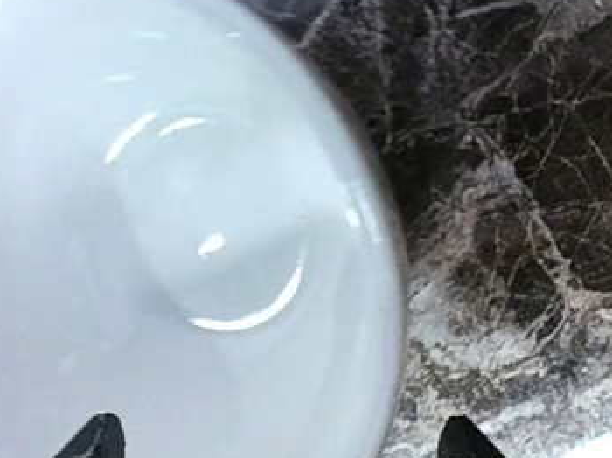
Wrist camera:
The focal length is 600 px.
Which side of the cream bowl at column 139, row 264 would you tap to send it away from the middle of the picture, right or left? Answer: right
For the shortest reach from an image edge to the cream bowl at column 139, row 264, should the arm enter from the right or left edge? Answer: left
